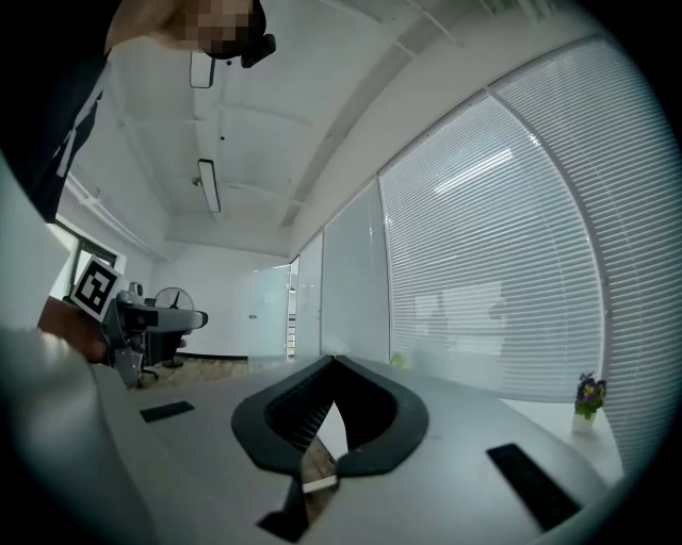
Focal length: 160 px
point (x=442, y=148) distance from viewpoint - 0.59 meters
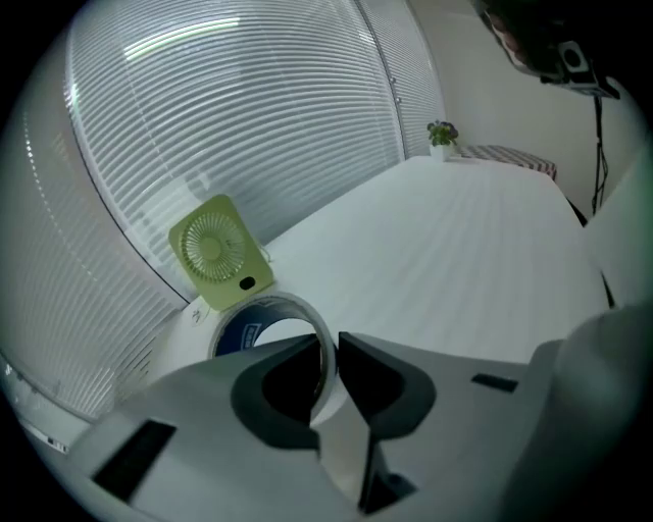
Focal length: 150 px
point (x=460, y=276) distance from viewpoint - 0.14 meters
